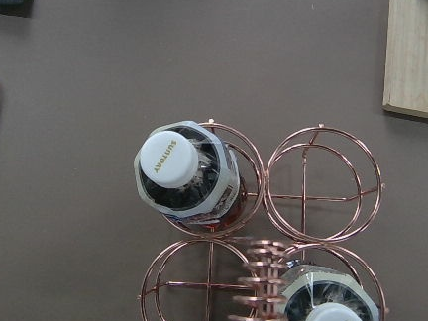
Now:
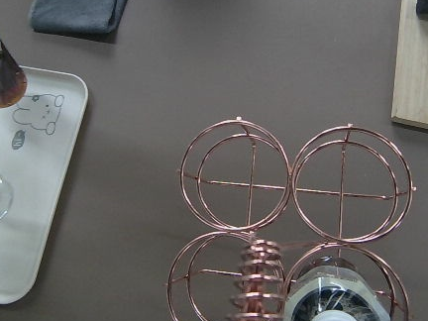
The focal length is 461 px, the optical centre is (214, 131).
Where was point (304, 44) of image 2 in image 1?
[274, 13]
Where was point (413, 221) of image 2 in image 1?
[413, 236]
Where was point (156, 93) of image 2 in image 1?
[85, 82]
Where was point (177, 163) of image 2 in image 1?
[116, 174]
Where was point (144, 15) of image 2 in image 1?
out of view
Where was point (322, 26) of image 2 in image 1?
out of view
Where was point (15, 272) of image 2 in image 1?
out of view
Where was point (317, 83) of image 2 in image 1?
[292, 64]
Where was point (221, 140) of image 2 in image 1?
hidden
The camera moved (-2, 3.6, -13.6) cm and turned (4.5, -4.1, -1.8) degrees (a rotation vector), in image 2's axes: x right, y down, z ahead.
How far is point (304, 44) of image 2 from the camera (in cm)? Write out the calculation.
Same point in image 1: (274, 13)
Lens distortion: small
With the camera's turn undone = (274, 13) rotated by (-4.5, 4.1, 1.8) degrees = (310, 52)
Parallax in y = 52 - 44 = 8 px, too small to triangulate
Estimated depth ≈ 66.8 cm
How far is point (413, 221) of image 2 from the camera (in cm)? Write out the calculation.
Same point in image 1: (413, 236)
Lens distortion: small
With the camera's turn undone = (413, 236) rotated by (-4.5, 4.1, 1.8) degrees = (454, 286)
Parallax in y = 286 - 221 = 65 px
Pixels from centre = 286 - 131 = 155 px
Depth = (focal length × move down - pixels from centre × move ahead) / parallax = (461 × 3.6 - 155 × (-13.6)) / 65 = (1659.6 - (-2108)) / 65 = 3767.6 / 65 = 58.0 cm
